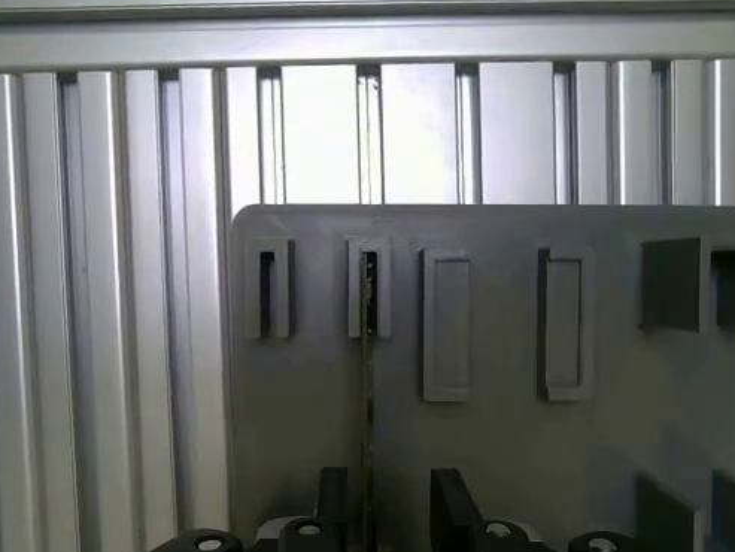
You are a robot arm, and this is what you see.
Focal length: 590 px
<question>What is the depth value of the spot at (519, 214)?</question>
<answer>About 0.234 m</answer>
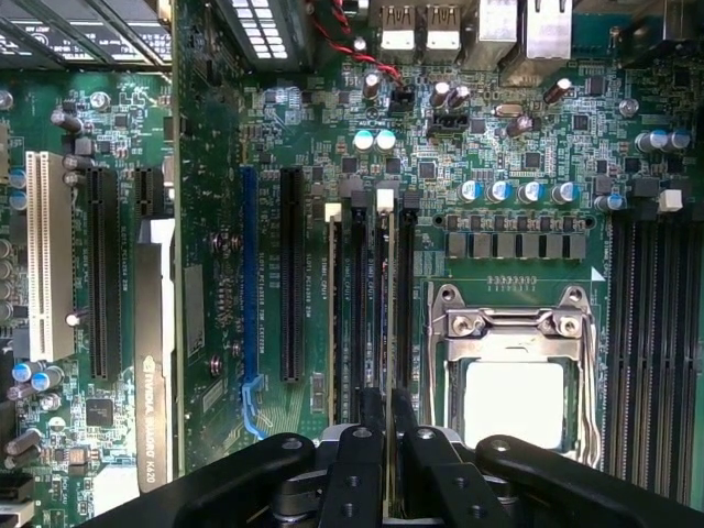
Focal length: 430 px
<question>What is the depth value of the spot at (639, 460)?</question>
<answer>About 0.192 m</answer>
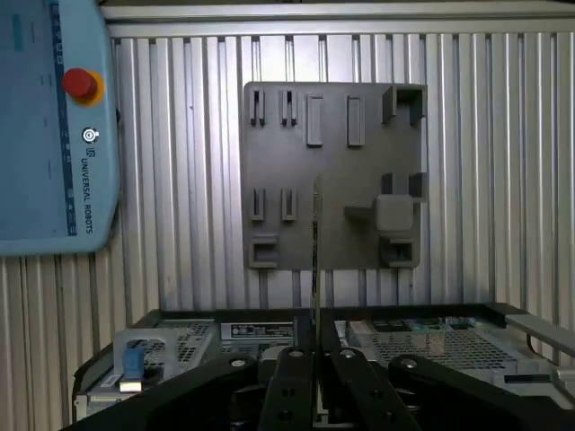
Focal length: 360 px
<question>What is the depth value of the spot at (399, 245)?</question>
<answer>About 0.398 m</answer>
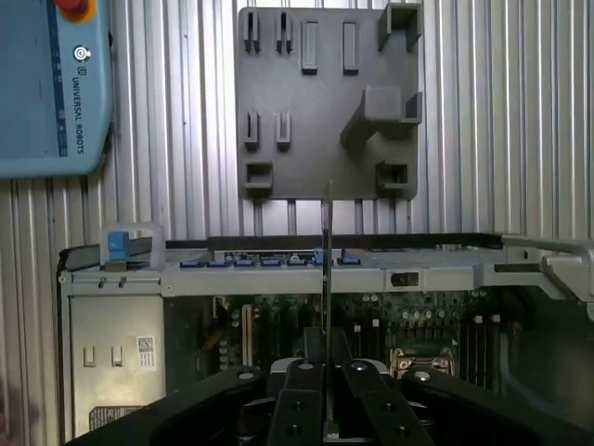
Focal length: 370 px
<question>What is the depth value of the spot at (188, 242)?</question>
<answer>About 0.417 m</answer>
